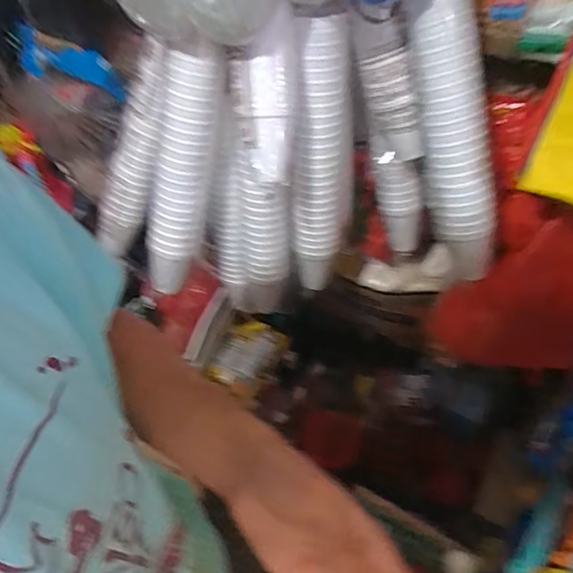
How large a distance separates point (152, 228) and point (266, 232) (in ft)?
0.600

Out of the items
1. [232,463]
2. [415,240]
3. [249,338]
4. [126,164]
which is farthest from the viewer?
[249,338]

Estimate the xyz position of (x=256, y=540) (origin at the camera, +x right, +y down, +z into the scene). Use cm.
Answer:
(-2.0, 17.1, 31.5)

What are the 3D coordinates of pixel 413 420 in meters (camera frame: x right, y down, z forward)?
(0.274, 0.288, 1.007)

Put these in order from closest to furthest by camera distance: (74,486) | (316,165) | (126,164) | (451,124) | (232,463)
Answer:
(74,486)
(232,463)
(451,124)
(316,165)
(126,164)

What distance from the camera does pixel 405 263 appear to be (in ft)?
3.405

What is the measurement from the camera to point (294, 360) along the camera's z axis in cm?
139.9

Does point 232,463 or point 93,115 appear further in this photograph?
point 93,115

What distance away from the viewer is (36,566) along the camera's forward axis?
20.7 centimetres

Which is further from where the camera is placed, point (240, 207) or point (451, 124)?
point (240, 207)

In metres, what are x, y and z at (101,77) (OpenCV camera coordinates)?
(-0.341, -0.385, 0.861)

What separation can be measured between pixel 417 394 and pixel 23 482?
891 mm

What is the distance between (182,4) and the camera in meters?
0.517

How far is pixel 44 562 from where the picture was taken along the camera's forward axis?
0.211 meters

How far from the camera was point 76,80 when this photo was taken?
34.03 inches

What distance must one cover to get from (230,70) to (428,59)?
0.810 feet

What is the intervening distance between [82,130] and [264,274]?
0.450 m

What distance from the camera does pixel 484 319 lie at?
754mm

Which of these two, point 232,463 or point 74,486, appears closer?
point 74,486

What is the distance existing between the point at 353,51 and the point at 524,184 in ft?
0.971

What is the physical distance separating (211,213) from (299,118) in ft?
0.846

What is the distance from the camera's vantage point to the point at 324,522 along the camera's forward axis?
0.843ft

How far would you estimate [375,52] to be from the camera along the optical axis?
2.063ft
